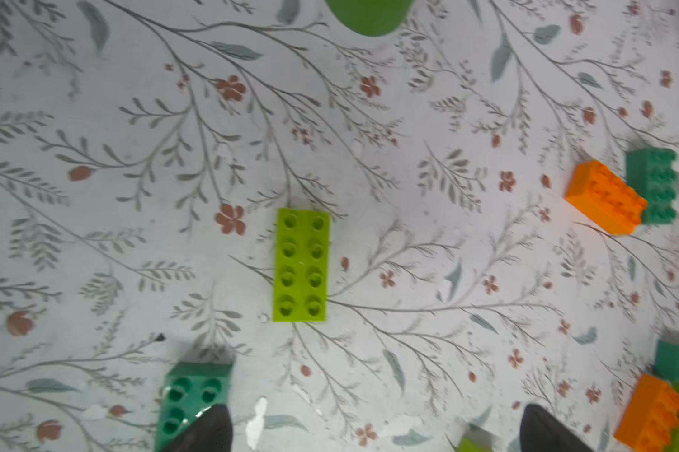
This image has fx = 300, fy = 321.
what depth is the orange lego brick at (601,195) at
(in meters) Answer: Somewhere near 0.25 m.
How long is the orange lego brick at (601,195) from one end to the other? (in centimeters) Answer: around 7 cm
